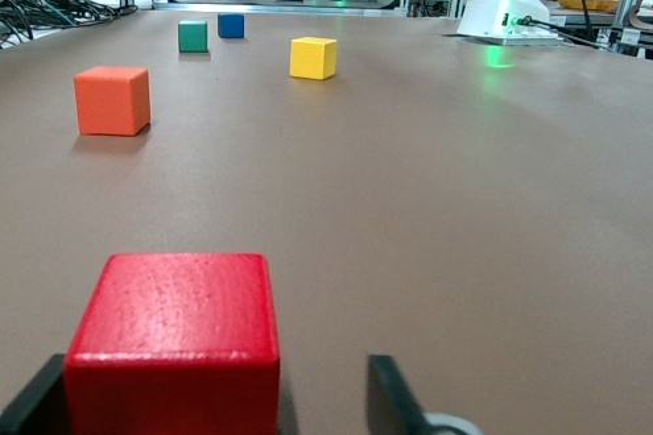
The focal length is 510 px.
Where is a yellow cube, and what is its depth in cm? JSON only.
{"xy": [311, 53], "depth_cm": 68.1}
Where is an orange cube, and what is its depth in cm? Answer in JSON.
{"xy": [112, 95], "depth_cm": 42.1}
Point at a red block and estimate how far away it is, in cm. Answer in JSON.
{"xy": [170, 363], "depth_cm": 11.2}
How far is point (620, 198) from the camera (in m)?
0.33
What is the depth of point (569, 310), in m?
0.21
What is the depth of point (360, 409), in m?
0.16
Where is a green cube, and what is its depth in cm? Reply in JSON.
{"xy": [191, 29], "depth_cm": 89.6}
